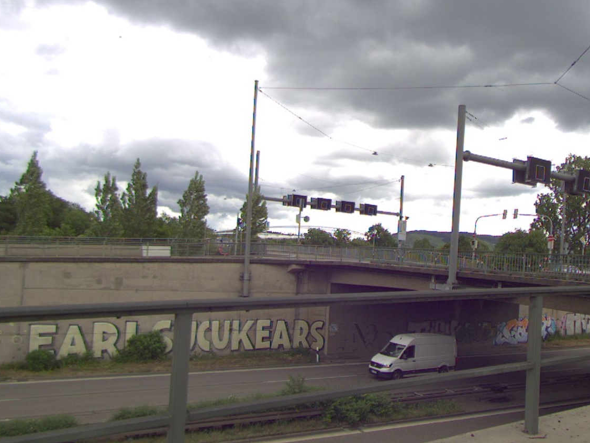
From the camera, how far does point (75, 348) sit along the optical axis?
101 feet

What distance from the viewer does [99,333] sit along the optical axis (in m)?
31.6

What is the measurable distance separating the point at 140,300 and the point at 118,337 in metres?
2.50

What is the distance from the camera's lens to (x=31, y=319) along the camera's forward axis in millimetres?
30161

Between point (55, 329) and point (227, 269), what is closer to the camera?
point (55, 329)

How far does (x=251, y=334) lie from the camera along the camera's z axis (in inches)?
1407

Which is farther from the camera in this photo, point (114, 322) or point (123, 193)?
point (123, 193)

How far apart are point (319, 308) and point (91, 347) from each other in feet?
50.8

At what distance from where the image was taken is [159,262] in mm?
33312

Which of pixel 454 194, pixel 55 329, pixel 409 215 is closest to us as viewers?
pixel 454 194

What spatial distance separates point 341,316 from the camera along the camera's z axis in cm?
3856

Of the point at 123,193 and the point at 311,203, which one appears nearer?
the point at 123,193

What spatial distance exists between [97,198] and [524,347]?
37750 mm

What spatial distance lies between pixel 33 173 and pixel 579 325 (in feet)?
180

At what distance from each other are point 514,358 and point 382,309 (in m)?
10.6

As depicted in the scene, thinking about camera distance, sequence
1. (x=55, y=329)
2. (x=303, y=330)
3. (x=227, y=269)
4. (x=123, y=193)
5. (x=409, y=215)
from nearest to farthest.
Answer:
(x=55, y=329) → (x=227, y=269) → (x=303, y=330) → (x=123, y=193) → (x=409, y=215)

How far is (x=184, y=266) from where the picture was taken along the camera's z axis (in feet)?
112

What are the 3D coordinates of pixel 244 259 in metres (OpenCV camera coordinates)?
(-3.40, 2.49, 35.34)

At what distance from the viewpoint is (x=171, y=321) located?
33.5 meters

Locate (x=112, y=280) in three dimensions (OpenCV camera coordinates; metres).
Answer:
(-10.99, 3.48, 32.05)

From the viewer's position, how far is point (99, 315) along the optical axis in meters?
31.6

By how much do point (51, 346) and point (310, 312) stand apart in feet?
55.0

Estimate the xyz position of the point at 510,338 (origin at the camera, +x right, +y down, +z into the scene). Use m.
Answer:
(20.67, 10.72, 47.51)
